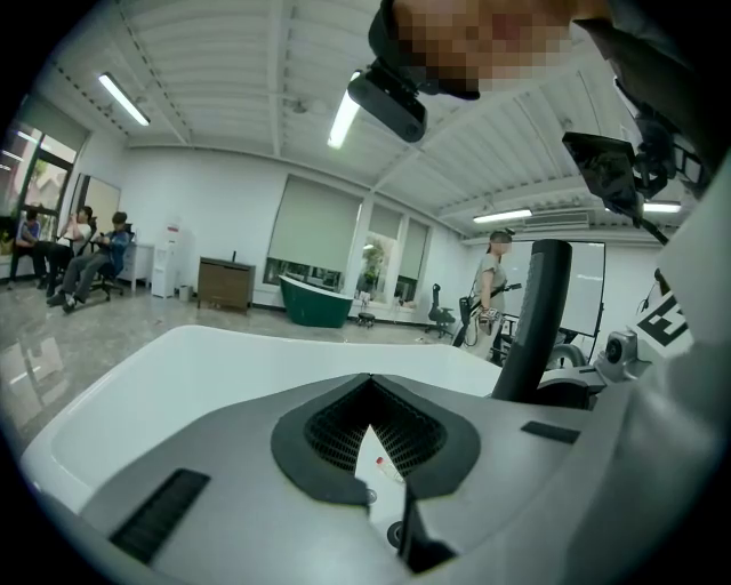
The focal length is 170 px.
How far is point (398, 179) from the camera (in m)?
2.870
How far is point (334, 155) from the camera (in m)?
2.487
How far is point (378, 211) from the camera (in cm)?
344.4
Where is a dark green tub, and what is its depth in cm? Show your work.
Location: (314, 305)
Opposite edges: (282, 296), (346, 318)
Apparent span = sqrt((346 - 282)^2 + (318 - 296)^2) = 68 px
True span: about 105.8 cm
Distance = focal length * true span / apparent span = 170 * 105.8 / 68 = 264.5 cm
